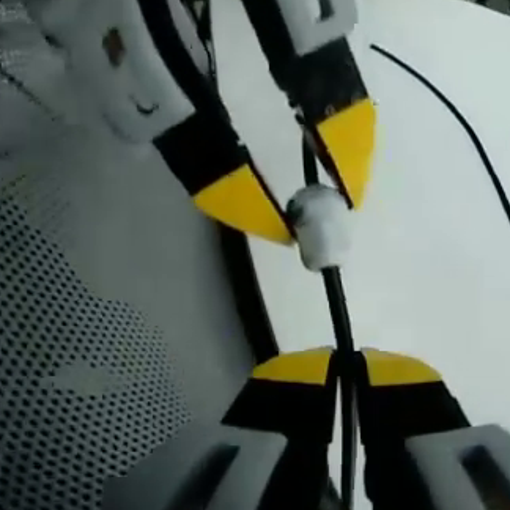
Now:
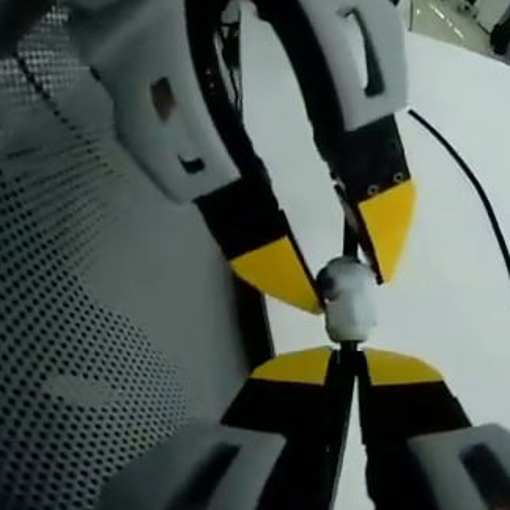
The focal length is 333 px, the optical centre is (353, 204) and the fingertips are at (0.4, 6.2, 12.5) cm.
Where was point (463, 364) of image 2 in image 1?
[462, 302]
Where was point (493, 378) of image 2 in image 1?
[494, 315]
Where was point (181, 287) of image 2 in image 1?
[172, 262]
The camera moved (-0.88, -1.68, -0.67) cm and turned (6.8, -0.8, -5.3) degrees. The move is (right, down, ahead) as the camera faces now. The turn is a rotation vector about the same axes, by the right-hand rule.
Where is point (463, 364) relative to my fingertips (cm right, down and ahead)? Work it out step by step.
In image 1: (462, 302)
Lens distortion: too large to triangulate
Estimated depth: about 27.0 cm
Right of the camera: about 10.1 cm
Down from the camera: about 14.8 cm
Offset = (right, down, depth) - fingertips = (10.1, 14.8, 27.0) - (0.4, 6.2, 12.5) = (9.7, 8.6, 14.5) cm
Would closing now pinch that exact spot? no
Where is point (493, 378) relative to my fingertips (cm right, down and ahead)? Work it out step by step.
In image 1: (494, 315)
Lens distortion: too large to triangulate
Estimated depth: about 26.9 cm
Right of the camera: about 13.5 cm
Down from the camera: about 16.8 cm
Offset = (right, down, depth) - fingertips = (13.5, 16.8, 26.9) - (0.4, 6.2, 12.5) = (13.1, 10.6, 14.4) cm
Would closing now pinch that exact spot? no
